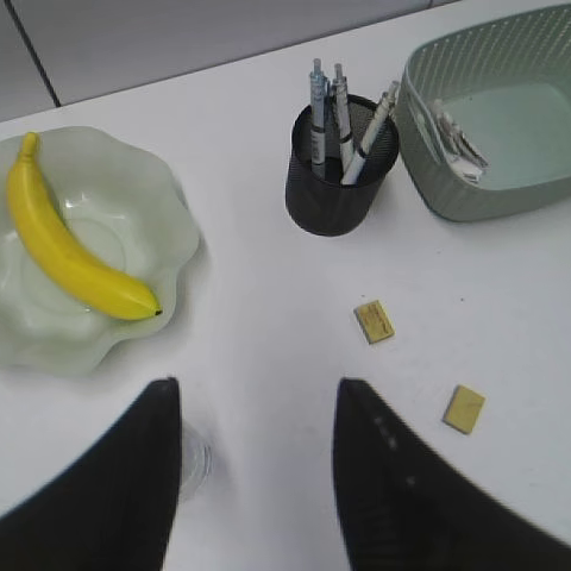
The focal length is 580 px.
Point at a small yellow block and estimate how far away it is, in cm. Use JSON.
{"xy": [464, 407], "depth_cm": 46.1}
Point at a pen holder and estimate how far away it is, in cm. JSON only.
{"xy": [327, 207], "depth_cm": 47.2}
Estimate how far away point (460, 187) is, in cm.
45.1
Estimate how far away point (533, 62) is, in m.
0.556
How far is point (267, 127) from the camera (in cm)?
56.1
